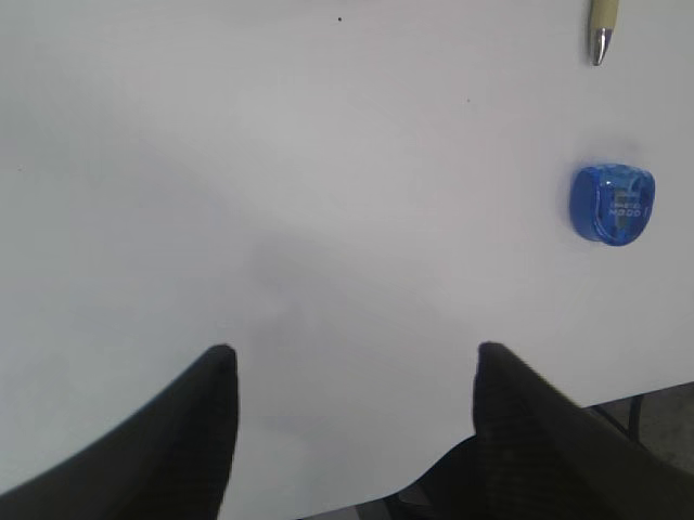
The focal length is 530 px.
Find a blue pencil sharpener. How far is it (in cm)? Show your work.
Pixel: (613, 195)
Endpoints: (612, 165), (612, 245)
Apparent span = 245 - 165 = 80 px
True span ~ 3.9 cm
Depth = focal length * true span / apparent span = 530 * 3.9 / 80 = 25.8 cm
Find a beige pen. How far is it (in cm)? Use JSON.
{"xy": [603, 21], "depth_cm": 25.4}
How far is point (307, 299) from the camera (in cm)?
25.5
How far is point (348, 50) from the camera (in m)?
0.238
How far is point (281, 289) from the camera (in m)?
0.251
